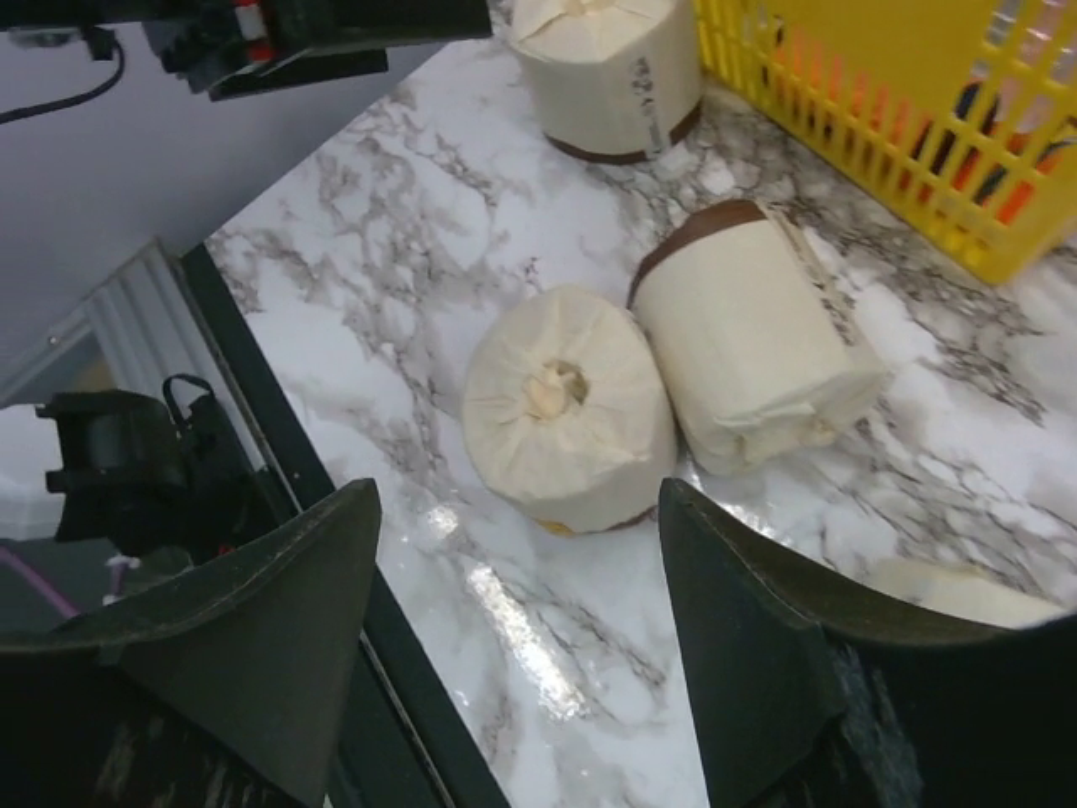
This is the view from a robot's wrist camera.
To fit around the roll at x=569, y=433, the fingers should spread 0.10 metres.
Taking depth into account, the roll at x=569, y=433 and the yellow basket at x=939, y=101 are 0.24 metres apart.
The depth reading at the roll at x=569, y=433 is 0.33 metres.
